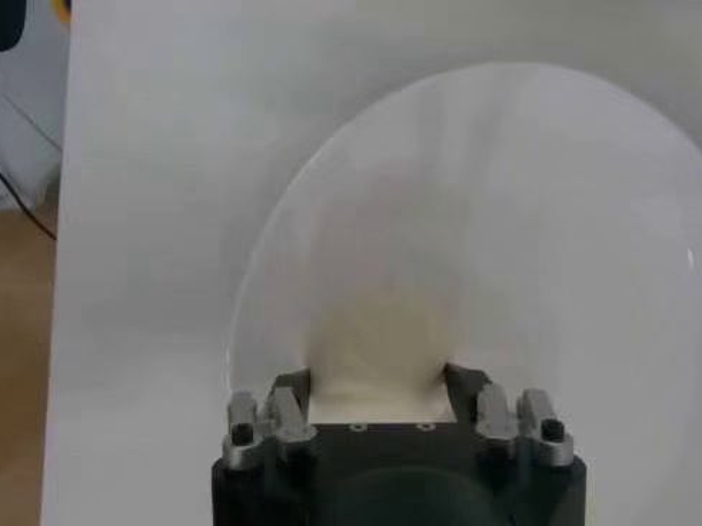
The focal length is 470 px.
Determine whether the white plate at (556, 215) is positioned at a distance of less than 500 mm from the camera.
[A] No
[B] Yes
B
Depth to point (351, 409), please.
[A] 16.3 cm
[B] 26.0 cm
B
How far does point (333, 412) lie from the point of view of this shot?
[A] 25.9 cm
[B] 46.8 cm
A
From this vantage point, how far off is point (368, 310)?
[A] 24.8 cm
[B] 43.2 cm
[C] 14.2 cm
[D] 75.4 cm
A
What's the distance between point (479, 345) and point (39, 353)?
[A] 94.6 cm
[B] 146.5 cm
A
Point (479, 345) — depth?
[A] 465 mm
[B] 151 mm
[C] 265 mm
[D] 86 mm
C
